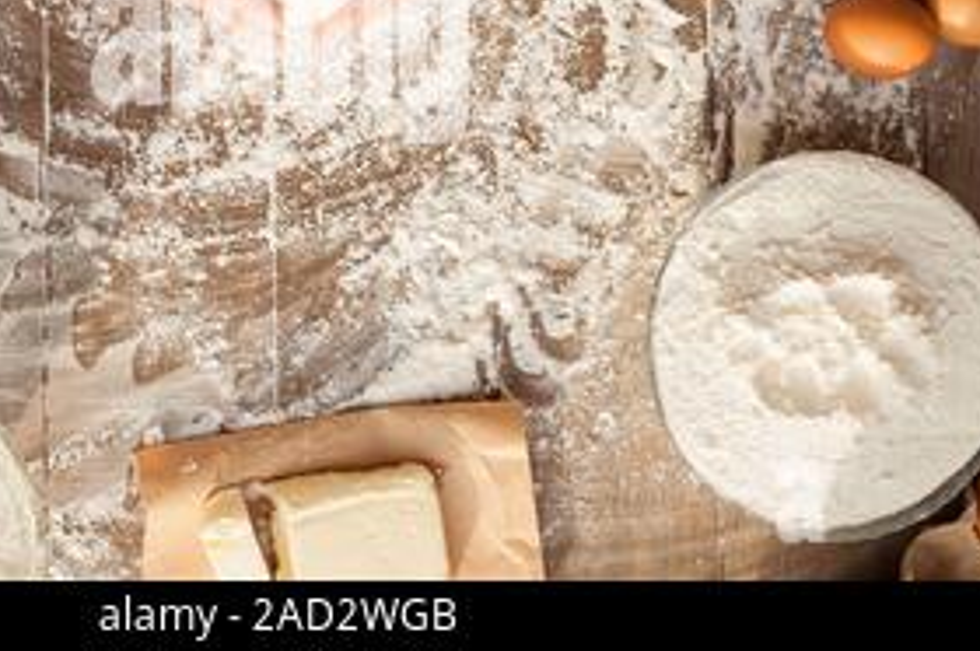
Query: What is the length of the stick of butter at [358, 526] at its widest or tallest, whichever is longer in metres?
Result: 0.09 m
Query: Can you estimate how long the parchment paper is in metres?
Result: 0.21 m
Query: What distance is the parchment paper from the camera at in metres?
Result: 1.37 m
